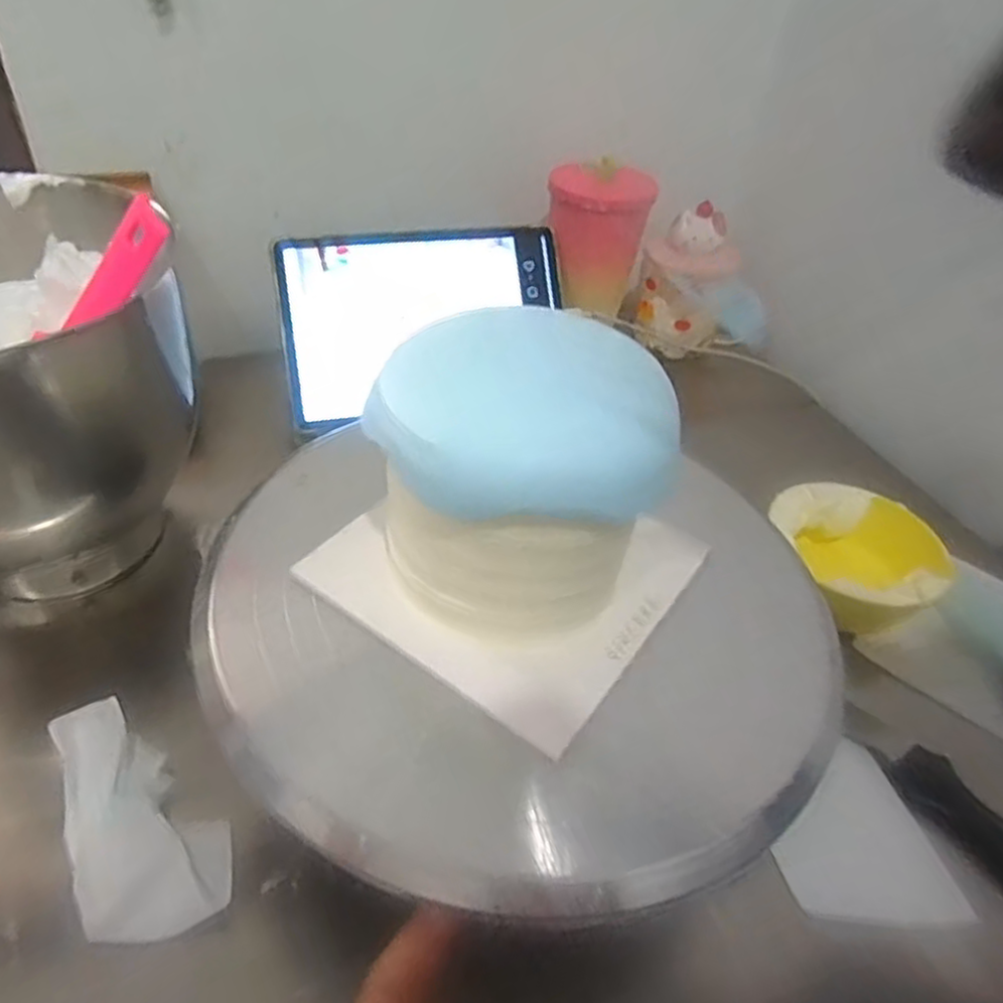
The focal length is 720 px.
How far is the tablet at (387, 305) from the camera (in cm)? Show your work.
Opposite edges: (278, 305), (560, 305)
Physical size ≈ 24.9 cm
Size in pixels = 560 − 278 = 282 px
Depth = focal length × physical size / size in pixels = 720 × 24.9 / 282 = 63.6 cm
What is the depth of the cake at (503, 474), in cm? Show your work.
Opposite edges: (520, 308), (520, 640)
Physical size ≈ 13.4 cm
Size in pixels = 640 − 308 = 332 px
Depth = focal length × physical size / size in pixels = 720 × 13.4 / 332 = 29.1 cm
